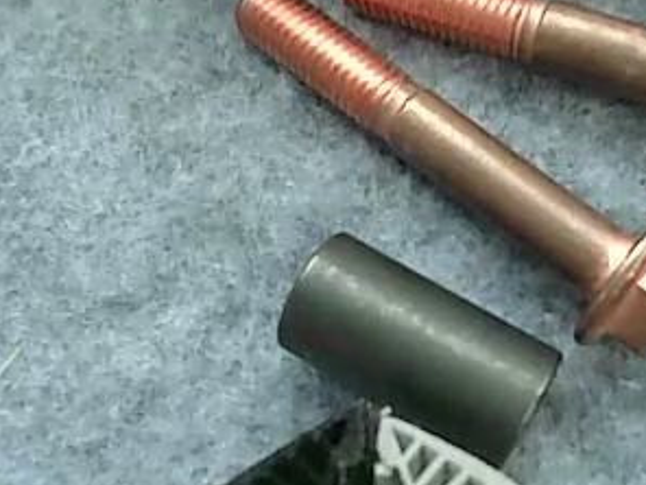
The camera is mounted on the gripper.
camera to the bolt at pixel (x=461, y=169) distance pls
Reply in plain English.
The camera is 13.2 centimetres from the bolt at pixel (x=461, y=169).
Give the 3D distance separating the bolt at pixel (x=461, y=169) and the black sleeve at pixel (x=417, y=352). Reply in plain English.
Close to 2.6 centimetres.
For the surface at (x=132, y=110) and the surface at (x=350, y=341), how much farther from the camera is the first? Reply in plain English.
The surface at (x=132, y=110) is 2.7 centimetres farther back.
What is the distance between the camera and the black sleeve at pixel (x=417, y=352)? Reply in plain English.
It's 12.2 centimetres away.
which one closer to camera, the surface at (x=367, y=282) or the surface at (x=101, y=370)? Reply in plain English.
Going with the surface at (x=367, y=282).
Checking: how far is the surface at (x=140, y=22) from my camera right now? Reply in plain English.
15.3 centimetres or so.
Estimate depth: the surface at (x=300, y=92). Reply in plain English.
The surface at (x=300, y=92) sits about 14.6 centimetres away.
